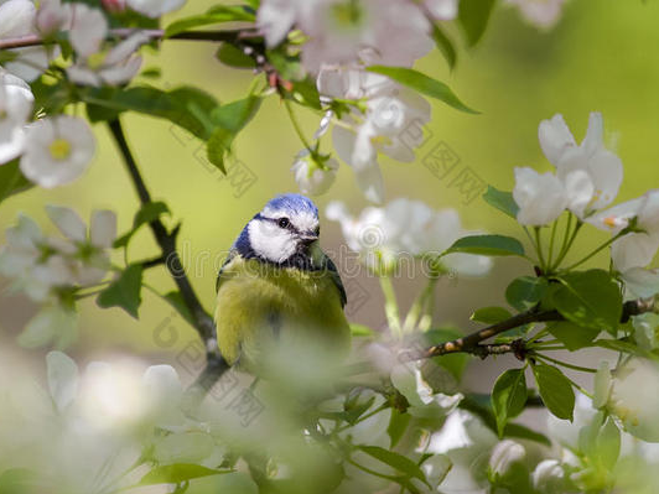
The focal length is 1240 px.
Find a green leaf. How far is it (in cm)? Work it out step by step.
Position in the image: (155, 105)
Endpoints: (82, 98), (211, 112)
Size in pixels = sqrt((211 - 82)**2 + (112 - 98)**2) = 130 px
Real size ~ 5.2 cm
Distance from the camera = focal length * real size / size in pixels = 1240 * 5.2 / 130 = 49.6 cm
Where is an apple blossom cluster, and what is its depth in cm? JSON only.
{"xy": [596, 199], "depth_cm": 51.6}
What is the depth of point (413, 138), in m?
0.522
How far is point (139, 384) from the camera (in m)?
0.495
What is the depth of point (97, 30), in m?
0.448
